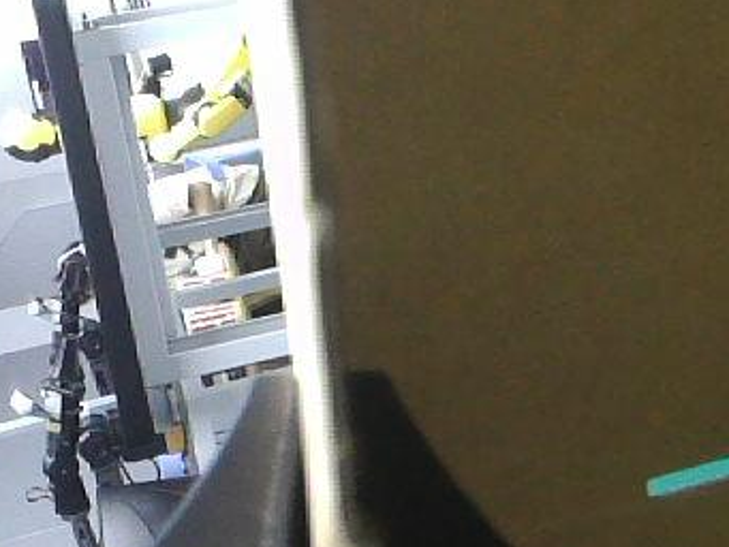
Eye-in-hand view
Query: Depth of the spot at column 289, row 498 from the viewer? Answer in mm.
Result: 93 mm
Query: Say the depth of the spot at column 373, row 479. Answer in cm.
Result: 9.4 cm
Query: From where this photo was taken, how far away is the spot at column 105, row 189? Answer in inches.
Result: 82.2 in
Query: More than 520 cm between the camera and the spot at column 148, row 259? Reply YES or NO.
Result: NO
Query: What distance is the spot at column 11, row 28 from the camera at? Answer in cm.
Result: 633.1 cm
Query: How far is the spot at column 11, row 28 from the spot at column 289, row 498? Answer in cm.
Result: 677.8 cm
